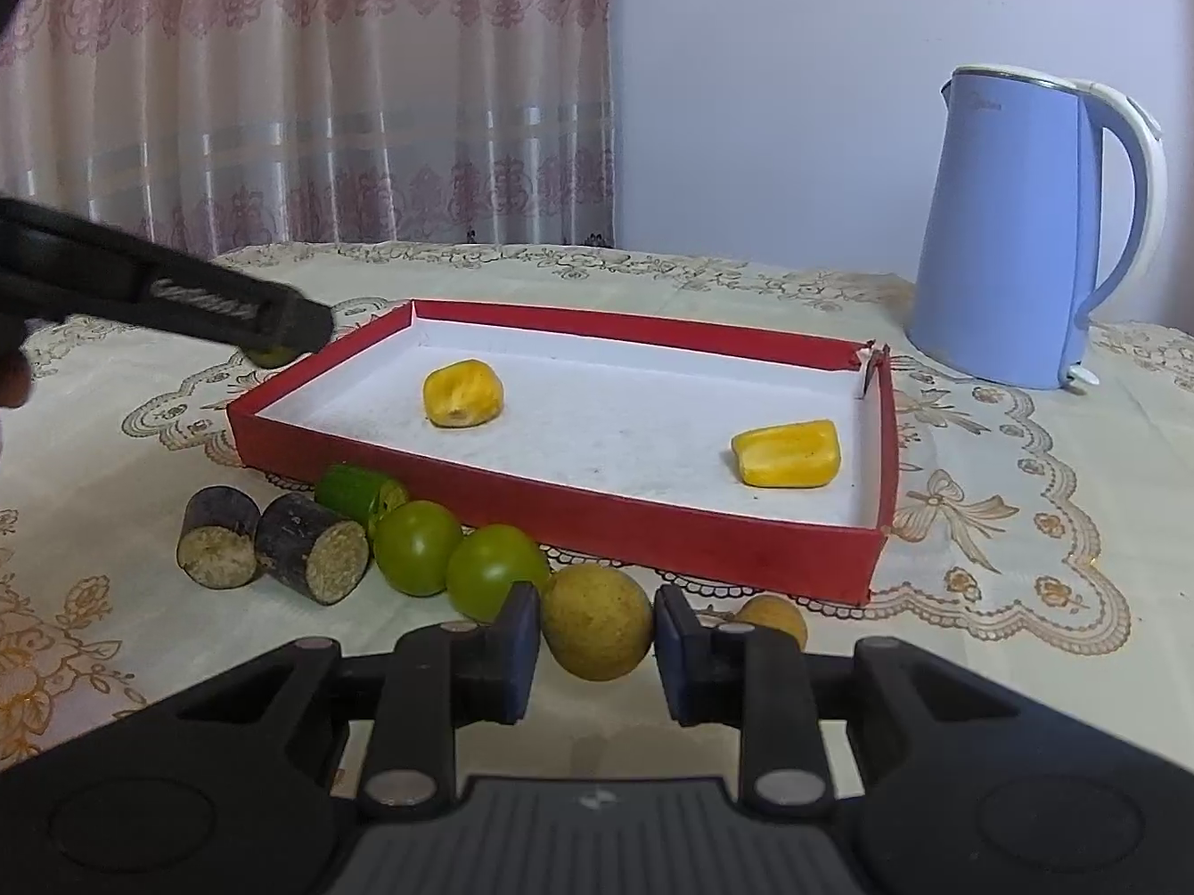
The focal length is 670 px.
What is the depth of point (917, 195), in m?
1.066
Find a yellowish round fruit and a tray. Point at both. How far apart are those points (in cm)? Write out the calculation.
Yellowish round fruit: at (598, 620), depth ≈ 13.2 cm
Tray: at (608, 455), depth ≈ 33.0 cm
Gap in the image plane ≈ 2.8 cm
Depth gap = 33.0 − 13.2 = 19.8 cm
Distance = √(gap in the image plane² + depth gap²) = √(2.8² + 19.8²) = 20.0 cm
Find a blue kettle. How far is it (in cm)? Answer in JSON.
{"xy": [1009, 290], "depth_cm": 40.0}
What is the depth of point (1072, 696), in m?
0.179
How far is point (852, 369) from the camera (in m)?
0.376
